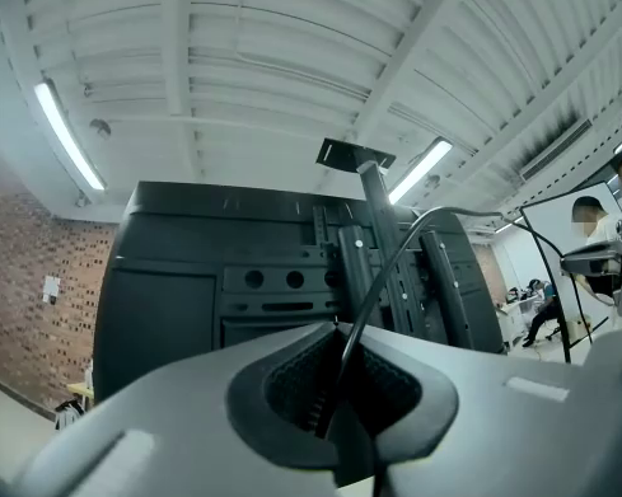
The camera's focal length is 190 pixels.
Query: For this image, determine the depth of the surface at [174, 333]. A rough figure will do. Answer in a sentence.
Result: The camera sees the surface at [174, 333] at a depth of 0.3 m.
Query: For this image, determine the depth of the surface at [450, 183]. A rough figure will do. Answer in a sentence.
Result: The camera sees the surface at [450, 183] at a depth of 2.2 m.
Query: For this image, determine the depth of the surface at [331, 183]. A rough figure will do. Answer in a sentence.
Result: The camera sees the surface at [331, 183] at a depth of 2.1 m.
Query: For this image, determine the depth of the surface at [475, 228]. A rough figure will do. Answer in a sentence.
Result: The camera sees the surface at [475, 228] at a depth of 3.5 m.
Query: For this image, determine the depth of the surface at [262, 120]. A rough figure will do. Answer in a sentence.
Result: The camera sees the surface at [262, 120] at a depth of 1.4 m.
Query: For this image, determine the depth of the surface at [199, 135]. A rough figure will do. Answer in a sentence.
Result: The camera sees the surface at [199, 135] at a depth of 1.5 m.
